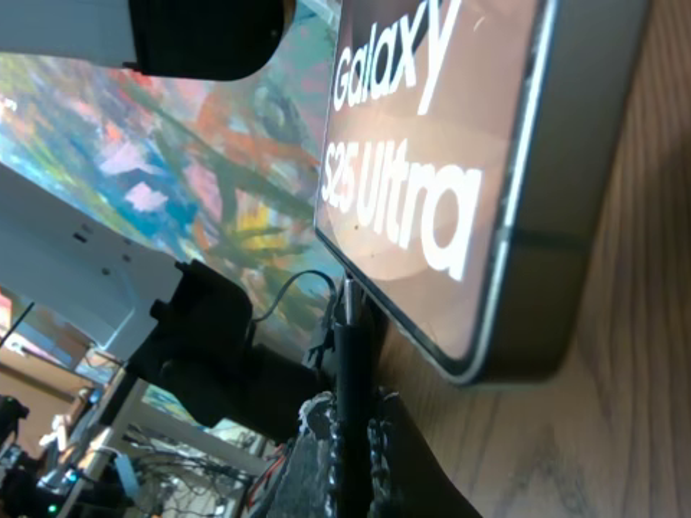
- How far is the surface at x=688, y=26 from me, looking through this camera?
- 30.1 cm
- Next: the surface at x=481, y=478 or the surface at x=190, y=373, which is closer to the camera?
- The surface at x=481, y=478
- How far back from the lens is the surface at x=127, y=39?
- 19.5 cm
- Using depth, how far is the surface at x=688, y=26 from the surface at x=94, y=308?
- 41.9 cm
